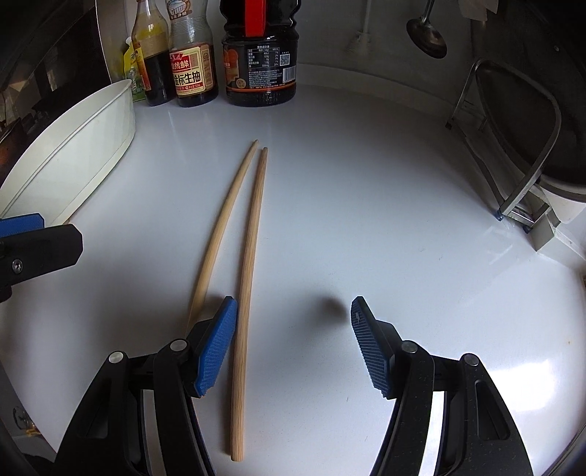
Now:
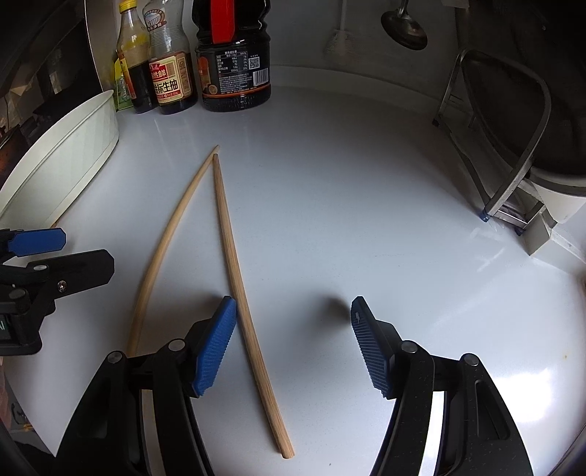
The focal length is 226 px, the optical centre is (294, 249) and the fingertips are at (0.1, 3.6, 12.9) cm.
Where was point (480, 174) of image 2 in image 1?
[494, 177]
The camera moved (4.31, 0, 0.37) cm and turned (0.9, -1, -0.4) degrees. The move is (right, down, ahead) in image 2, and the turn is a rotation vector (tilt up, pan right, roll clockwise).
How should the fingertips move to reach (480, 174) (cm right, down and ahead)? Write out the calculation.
Match in image 1: (494, 177)
Lens distortion: too large to triangulate
Estimated depth ≈ 17.6 cm
Right of the camera ≈ 20.7 cm
Down from the camera ≈ -8.3 cm
Offset = (right, down, depth) - fingertips = (20.7, -8.3, 17.6) - (0.1, 3.6, 12.9) = (20.6, -11.9, 4.7) cm
Between the fingers? no
